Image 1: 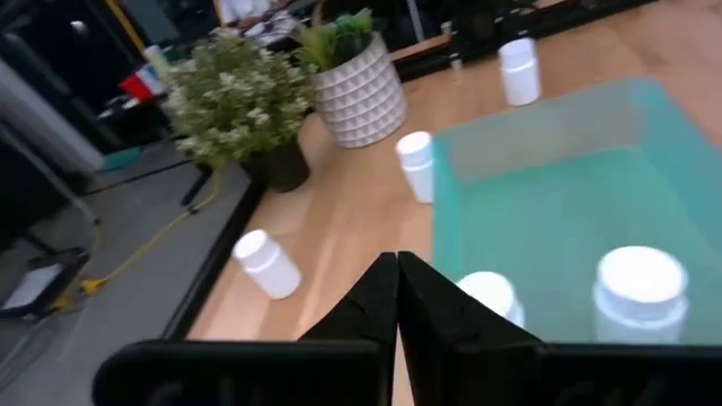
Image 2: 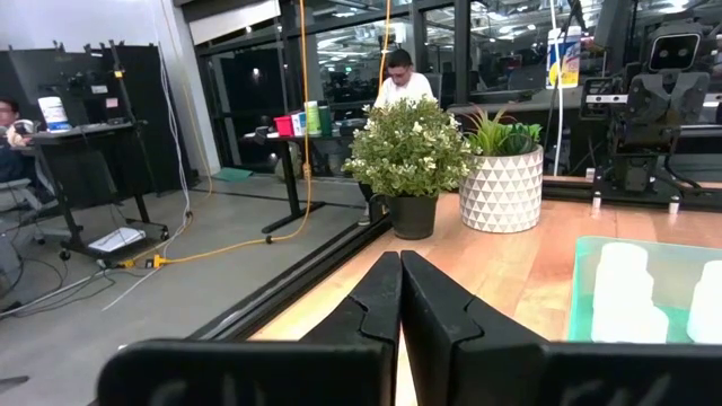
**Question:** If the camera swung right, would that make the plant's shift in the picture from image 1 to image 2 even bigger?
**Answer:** No

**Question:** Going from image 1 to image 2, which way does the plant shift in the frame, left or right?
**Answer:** Right

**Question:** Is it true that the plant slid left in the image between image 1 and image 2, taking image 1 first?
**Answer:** No

